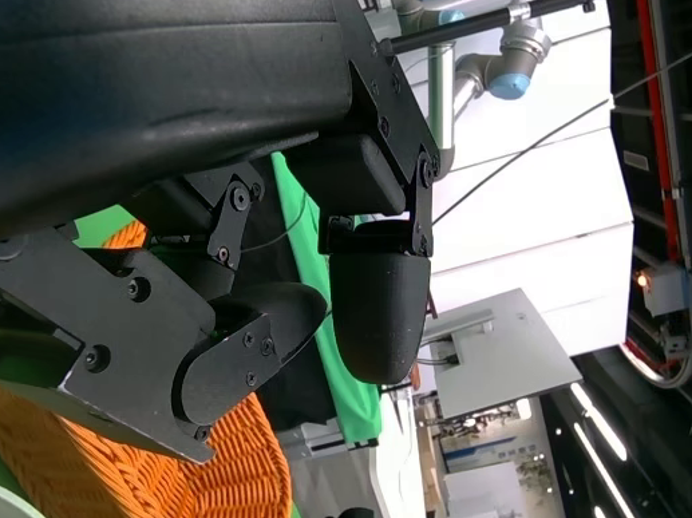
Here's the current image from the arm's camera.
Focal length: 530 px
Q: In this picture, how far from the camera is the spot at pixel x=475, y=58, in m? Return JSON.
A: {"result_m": 1.585}
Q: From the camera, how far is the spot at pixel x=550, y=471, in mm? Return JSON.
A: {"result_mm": 4666}
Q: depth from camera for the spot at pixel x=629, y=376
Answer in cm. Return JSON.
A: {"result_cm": 494.3}
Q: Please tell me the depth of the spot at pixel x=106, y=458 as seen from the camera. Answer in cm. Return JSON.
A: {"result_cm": 26.2}
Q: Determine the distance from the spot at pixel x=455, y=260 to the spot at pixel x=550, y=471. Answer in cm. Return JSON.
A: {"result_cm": 358.0}
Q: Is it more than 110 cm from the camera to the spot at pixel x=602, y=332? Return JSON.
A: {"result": true}
